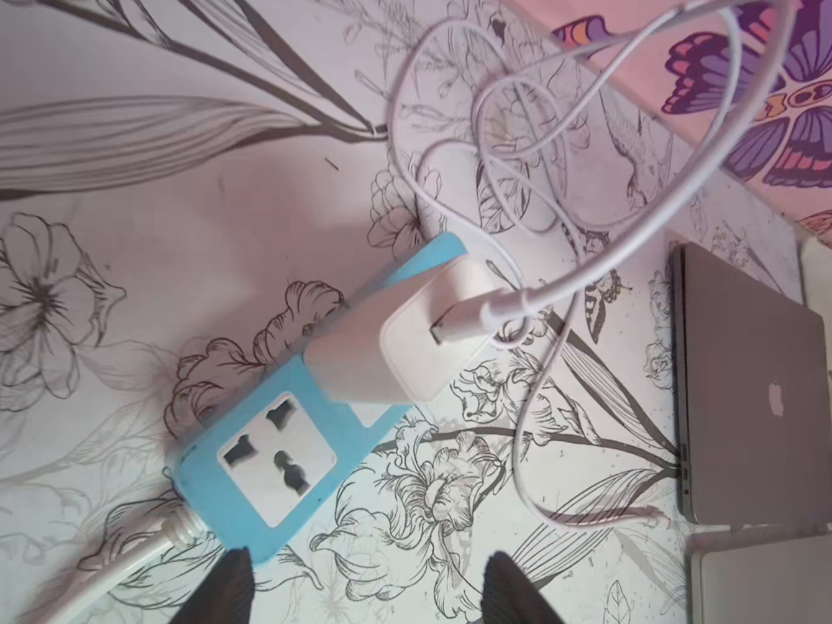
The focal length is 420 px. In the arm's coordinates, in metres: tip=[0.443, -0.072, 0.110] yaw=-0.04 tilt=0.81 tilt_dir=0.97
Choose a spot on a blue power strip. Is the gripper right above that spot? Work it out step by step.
Blue power strip: at (205, 483)
Where the gripper would land: (283, 520)
Gap right in the image ≈ -0.028 m
Gap up in the image ≈ 0.014 m
Image right, in the arm's axes = (cos(yaw), sin(yaw)) = (cos(-0.04), sin(-0.04)) = (0.999, -0.040)
Image up, in the arm's axes = (-sin(yaw), cos(yaw)) = (0.040, 0.999)
Move = gap right × image right + gap up × image up = -0.028 × (0.999, -0.040) + 0.014 × (0.040, 0.999) = (-0.027, 0.015) m
New position = tip + move = (0.443, -0.072) + (-0.027, 0.015) = (0.416, -0.057) m
Distance to move = √((-0.027)² + 0.015²) = 0.031 m
Lined up (within 0.02 m)? 0.031 ≥ 0.02, so no
